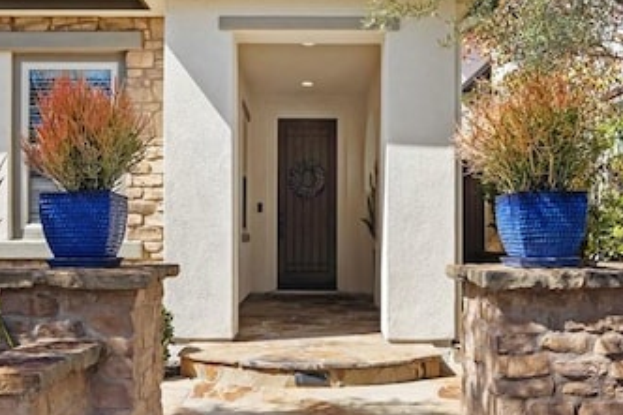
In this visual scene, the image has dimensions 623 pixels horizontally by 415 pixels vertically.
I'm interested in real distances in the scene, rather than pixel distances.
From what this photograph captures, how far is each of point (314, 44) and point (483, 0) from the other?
205 cm

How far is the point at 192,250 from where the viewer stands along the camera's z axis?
7.24 metres

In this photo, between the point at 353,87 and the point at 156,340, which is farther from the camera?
the point at 353,87

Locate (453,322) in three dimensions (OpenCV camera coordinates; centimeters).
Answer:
(126, 101, 717)

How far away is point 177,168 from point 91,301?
311 cm

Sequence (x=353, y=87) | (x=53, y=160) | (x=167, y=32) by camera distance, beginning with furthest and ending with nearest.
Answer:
(x=353, y=87) > (x=167, y=32) > (x=53, y=160)

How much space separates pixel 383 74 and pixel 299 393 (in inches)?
121

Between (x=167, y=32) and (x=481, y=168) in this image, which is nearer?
(x=481, y=168)

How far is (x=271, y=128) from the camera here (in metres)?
11.0

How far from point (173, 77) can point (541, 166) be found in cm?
401

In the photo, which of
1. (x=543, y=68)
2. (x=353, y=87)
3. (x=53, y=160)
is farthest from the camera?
(x=353, y=87)

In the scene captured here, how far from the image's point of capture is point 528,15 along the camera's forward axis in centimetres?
571

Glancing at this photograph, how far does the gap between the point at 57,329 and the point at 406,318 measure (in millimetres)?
3670

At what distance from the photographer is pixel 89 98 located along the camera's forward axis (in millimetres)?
4305

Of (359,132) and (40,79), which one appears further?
(359,132)

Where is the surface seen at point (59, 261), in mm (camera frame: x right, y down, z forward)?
(-1361, 289, 4362)

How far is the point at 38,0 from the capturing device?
771 cm

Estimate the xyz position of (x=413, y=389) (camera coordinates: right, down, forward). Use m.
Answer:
(0.77, 1.36, 6.11)

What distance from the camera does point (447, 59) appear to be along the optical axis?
7.09 meters

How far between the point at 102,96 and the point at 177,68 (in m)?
2.92

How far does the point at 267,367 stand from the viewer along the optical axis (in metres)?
6.22

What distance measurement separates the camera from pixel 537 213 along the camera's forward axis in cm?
420

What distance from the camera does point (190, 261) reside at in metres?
7.24
